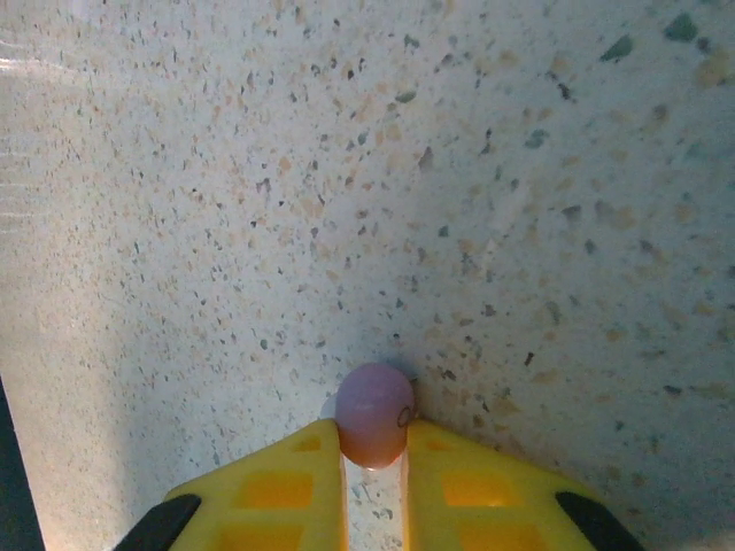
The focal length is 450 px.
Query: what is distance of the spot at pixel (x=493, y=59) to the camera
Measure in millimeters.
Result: 68 mm
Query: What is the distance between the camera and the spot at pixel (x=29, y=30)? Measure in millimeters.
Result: 207 mm
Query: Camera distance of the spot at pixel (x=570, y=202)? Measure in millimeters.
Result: 65 mm
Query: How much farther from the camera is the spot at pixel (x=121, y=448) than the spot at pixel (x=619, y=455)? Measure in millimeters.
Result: 168 mm
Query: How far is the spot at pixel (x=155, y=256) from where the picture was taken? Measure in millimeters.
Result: 161 mm
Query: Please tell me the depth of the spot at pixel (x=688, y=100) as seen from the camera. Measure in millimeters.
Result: 54 mm
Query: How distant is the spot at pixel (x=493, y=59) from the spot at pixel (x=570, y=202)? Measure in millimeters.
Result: 25 mm
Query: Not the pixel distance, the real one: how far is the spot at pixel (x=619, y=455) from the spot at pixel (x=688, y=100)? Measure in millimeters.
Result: 50 mm
